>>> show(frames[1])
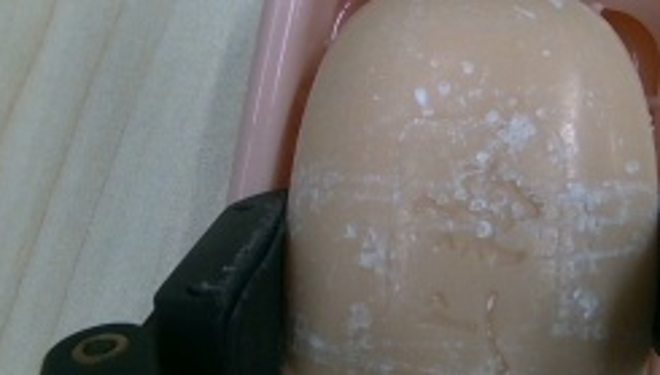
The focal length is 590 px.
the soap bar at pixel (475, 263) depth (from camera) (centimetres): 7.3
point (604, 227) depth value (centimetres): 7.2
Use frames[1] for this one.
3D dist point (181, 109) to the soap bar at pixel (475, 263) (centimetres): 8.7
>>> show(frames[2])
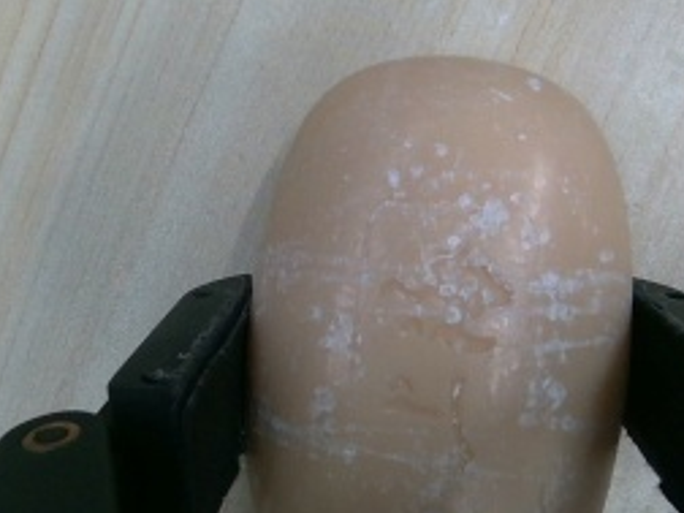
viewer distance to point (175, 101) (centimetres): 11.3
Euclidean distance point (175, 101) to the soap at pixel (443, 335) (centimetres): 7.2
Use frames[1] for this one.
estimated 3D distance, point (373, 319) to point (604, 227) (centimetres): 3.3
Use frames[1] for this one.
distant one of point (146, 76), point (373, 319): point (146, 76)
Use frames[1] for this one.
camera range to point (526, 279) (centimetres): 7.2
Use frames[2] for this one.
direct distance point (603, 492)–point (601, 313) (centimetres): 2.6
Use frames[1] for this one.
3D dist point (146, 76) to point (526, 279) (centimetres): 10.0
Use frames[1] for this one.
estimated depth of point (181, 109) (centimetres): 13.8
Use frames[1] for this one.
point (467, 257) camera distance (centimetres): 7.3
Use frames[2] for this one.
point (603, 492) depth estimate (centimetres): 7.9
